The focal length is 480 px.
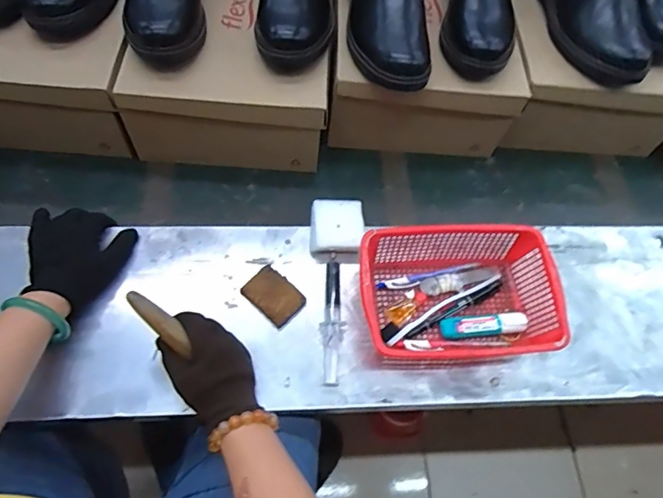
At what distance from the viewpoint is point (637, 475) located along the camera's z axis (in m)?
1.25

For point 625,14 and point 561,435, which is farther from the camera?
point 561,435

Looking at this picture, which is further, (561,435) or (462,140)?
(561,435)

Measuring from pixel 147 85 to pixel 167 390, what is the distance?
360mm

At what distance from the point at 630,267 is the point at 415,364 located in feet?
1.09

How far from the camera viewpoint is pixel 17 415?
1.629 feet

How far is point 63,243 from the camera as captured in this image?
556 mm

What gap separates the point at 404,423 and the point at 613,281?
65.5 centimetres

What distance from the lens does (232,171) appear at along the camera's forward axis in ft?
2.25

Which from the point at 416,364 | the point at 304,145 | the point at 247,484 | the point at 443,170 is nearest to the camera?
the point at 247,484

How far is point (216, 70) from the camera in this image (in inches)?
23.77

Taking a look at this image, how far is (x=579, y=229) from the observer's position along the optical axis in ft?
2.16

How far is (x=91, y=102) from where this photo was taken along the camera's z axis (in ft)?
1.91

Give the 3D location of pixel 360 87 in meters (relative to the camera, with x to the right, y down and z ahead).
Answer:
(0.037, -0.206, 0.610)

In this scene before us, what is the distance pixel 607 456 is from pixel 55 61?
149.6 centimetres

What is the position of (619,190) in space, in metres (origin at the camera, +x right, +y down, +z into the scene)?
(0.432, -0.087, 0.721)

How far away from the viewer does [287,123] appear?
1.990 ft

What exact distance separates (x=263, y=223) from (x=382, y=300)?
18.7cm

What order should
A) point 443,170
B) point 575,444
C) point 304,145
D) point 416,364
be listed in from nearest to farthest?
point 416,364
point 304,145
point 443,170
point 575,444

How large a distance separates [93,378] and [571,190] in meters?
0.69

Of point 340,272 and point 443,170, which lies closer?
point 340,272

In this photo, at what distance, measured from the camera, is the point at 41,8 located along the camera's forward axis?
569mm

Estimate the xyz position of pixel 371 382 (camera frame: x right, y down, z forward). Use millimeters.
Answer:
(46, 152, 549)
